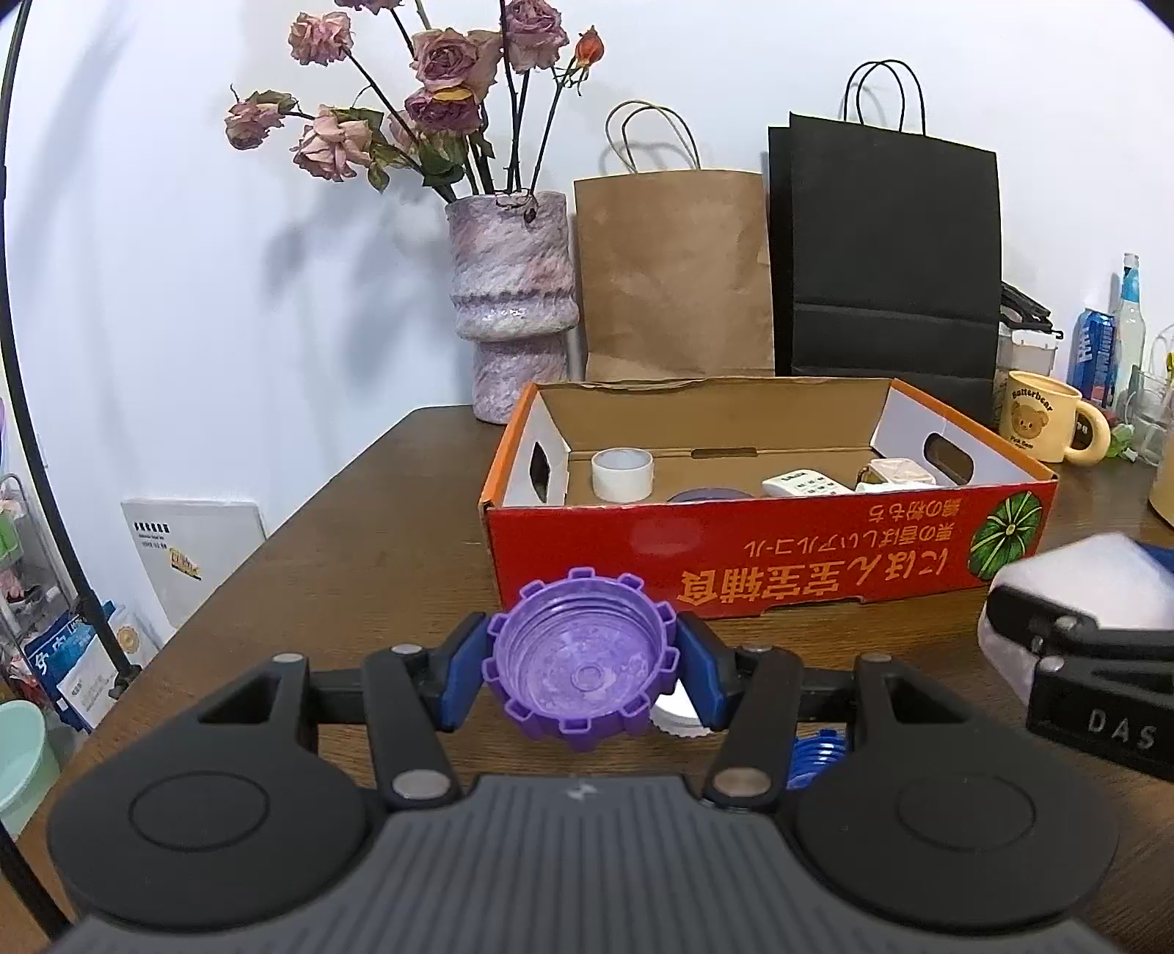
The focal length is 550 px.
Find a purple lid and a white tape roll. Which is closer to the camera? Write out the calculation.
Purple lid: pixel (585, 654), depth ≈ 14.1 cm
White tape roll: pixel (621, 472), depth ≈ 37.6 cm
Compare the depths: 14.1 < 37.6
Answer: purple lid
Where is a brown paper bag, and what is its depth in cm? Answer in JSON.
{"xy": [674, 266], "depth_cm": 52.0}
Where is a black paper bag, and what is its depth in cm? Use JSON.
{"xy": [886, 243], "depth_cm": 44.0}
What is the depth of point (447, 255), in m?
0.600
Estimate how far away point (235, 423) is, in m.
0.727
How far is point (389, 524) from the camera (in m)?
0.375
